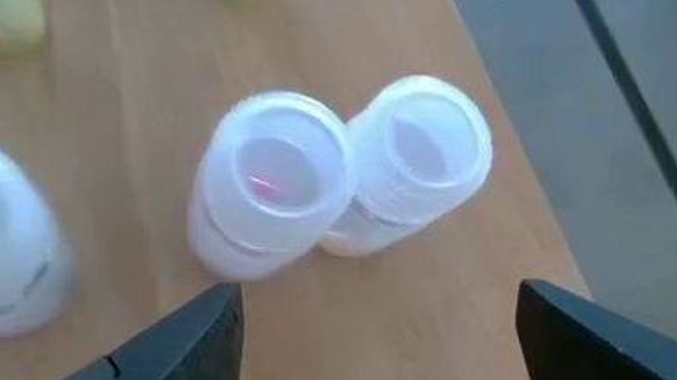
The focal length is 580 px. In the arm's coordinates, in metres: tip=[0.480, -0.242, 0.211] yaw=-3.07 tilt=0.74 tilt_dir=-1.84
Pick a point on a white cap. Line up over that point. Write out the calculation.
White cap: pixel (274, 189)
Where the gripper would land: (299, 339)
Offset right in the image: about -0.021 m
Offset up in the image: about 0.024 m
Image right, in the arm's axes = (cos(yaw), sin(yaw)) = (cos(-3.07), sin(-3.07)) = (-0.997, -0.072)
Image up, in the arm's axes = (-sin(yaw), cos(yaw)) = (0.072, -0.997)
Move = offset right * image right + offset up * image up = -0.021 * (-0.997, -0.072) + 0.024 * (0.072, -0.997) = (0.023, -0.022) m
Target = tip + move = (0.480, -0.242) + (0.023, -0.022) = (0.503, -0.264) m
Distance to move = sqrt(0.023^2 + (-0.022)^2) = 0.032 m
Lined up to begin with (within 0.02 m)? 0.032 >= 0.02, so no
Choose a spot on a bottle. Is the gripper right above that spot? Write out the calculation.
Bottle: pixel (420, 139)
Where the gripper would land: (299, 339)
Offset right in the image: about 0.012 m
Offset up in the image: about 0.039 m
Image right, in the arm's axes = (cos(yaw), sin(yaw)) = (cos(-3.07), sin(-3.07)) = (-0.997, -0.072)
Image up, in the arm's axes = (-sin(yaw), cos(yaw)) = (0.072, -0.997)
Move = offset right * image right + offset up * image up = 0.012 * (-0.997, -0.072) + 0.039 * (0.072, -0.997) = (-0.009, -0.040) m
Target = tip + move = (0.480, -0.242) + (-0.009, -0.040) = (0.471, -0.282) m
Distance to move = sqrt((-0.009)^2 + (-0.040)^2) = 0.041 m
Lined up (within 0.02 m)? 0.041 >= 0.02, so no
